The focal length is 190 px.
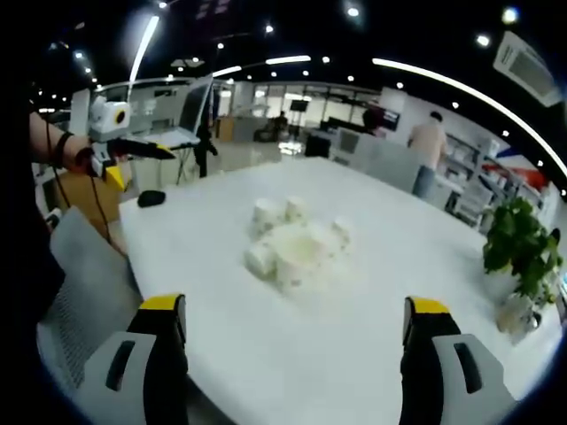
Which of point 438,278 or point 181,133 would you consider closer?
point 438,278

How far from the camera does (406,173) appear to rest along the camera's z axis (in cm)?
96.0

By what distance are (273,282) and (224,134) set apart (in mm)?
5077

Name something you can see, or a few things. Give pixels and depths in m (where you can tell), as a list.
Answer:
- dark computer mouse [151,199]: 0.432 m
- plant [523,249]
- mesh chair [84,283]

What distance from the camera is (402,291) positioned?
320mm

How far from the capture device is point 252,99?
5111mm

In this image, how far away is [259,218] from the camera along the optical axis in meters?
0.368

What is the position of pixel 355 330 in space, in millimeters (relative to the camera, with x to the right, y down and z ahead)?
(97, 180, 242)

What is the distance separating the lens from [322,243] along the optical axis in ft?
0.986

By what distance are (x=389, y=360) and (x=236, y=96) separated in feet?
20.743

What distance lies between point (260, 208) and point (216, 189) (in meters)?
0.297

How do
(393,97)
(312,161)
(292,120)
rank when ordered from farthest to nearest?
(292,120), (393,97), (312,161)

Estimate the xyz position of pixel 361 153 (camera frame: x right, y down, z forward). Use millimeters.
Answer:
(450, -405, 1130)

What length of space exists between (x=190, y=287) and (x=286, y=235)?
0.194 metres

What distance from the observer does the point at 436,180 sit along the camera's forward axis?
2.057 metres

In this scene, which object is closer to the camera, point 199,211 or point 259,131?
point 199,211

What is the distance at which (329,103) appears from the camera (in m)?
4.664

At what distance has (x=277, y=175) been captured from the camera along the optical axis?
0.788 m
